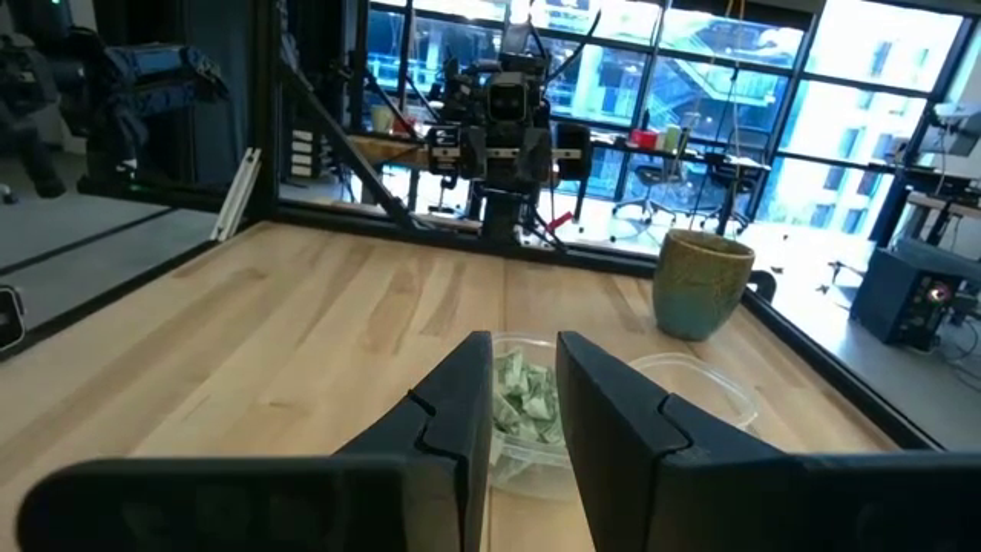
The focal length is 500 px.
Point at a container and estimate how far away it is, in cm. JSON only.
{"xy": [676, 370], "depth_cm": 50.2}
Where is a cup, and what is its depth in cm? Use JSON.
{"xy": [702, 270], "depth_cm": 53.3}
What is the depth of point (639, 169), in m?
4.29
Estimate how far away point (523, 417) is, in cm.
35.0
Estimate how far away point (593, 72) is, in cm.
427.0
